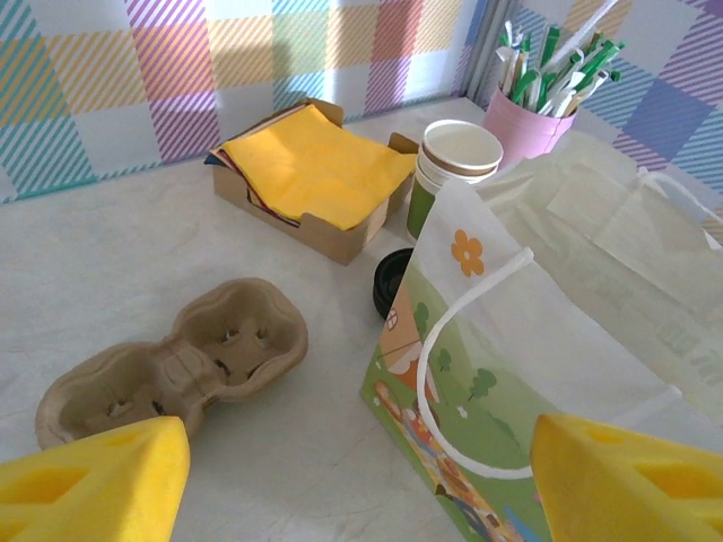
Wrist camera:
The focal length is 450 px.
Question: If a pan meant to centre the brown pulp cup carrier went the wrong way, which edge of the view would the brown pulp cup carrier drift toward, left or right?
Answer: left

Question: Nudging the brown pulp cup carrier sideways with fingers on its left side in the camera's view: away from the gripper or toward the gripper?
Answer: toward the gripper

